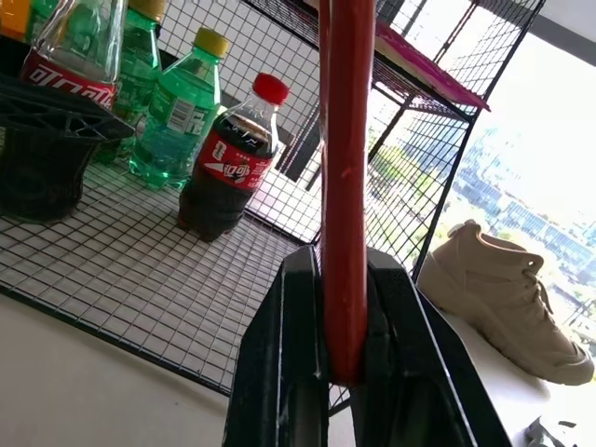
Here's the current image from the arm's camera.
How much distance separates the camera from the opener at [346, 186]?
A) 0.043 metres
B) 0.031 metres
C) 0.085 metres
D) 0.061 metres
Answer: D) 0.061 metres
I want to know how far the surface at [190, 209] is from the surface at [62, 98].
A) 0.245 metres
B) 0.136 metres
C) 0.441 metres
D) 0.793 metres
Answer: B) 0.136 metres
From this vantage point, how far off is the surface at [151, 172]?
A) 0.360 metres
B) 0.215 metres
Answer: A) 0.360 metres
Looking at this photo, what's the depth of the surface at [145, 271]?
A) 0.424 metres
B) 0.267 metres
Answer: B) 0.267 metres
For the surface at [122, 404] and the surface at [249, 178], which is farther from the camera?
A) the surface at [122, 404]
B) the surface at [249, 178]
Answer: B) the surface at [249, 178]
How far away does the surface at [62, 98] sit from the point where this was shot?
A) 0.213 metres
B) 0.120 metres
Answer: A) 0.213 metres
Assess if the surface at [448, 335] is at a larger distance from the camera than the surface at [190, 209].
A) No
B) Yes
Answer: A) No
